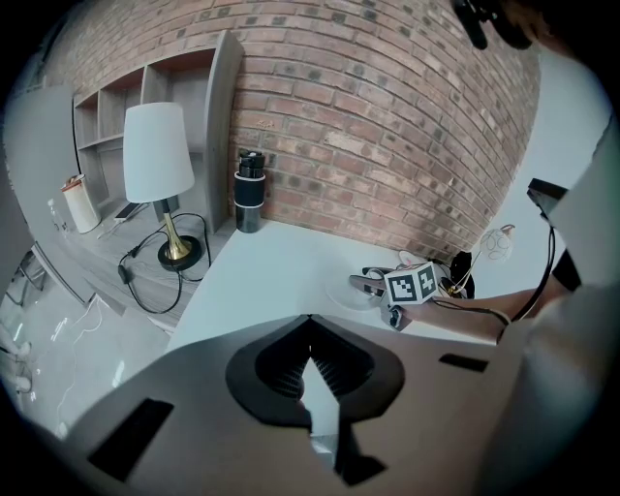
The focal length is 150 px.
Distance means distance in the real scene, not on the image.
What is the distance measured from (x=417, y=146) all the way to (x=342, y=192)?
32.0cm

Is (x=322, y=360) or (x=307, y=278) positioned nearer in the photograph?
(x=322, y=360)

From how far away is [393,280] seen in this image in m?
0.254

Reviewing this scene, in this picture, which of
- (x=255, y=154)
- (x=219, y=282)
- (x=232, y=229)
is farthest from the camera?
(x=232, y=229)

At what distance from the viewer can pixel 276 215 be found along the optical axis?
57.0 cm

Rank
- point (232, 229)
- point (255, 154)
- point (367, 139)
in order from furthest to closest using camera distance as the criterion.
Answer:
point (232, 229) > point (367, 139) > point (255, 154)

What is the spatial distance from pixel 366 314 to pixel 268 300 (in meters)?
0.255

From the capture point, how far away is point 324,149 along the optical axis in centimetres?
41.7

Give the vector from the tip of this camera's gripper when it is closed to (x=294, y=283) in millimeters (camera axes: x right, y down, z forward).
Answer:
(-43, 47, 270)

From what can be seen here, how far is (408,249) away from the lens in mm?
665

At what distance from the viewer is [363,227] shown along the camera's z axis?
23.37 inches

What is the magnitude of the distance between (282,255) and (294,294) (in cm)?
14.1

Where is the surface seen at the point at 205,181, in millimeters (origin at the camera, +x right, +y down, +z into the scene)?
(-292, -184, 349)

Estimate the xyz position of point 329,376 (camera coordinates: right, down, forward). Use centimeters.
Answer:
(1.5, 9.2, 8.2)

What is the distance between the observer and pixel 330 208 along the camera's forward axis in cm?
54.7

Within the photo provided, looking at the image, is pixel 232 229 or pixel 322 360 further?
pixel 232 229

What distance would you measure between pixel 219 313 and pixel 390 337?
1.044 ft

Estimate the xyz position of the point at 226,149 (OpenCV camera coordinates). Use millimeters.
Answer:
(-268, -316, 392)

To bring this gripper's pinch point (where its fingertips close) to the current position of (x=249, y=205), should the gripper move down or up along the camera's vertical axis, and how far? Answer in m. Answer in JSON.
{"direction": "up", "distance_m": 0.173}

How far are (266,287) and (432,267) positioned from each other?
0.367 meters

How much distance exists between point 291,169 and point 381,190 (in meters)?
0.335

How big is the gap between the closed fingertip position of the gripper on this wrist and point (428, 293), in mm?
244

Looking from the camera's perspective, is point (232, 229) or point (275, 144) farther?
point (232, 229)

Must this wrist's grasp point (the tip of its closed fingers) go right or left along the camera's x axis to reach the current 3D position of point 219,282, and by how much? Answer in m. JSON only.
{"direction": "left", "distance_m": 0.223}

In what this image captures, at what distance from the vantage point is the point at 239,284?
0.332 metres

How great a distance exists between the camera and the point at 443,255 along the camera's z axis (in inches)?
27.15

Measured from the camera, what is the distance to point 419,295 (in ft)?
0.705
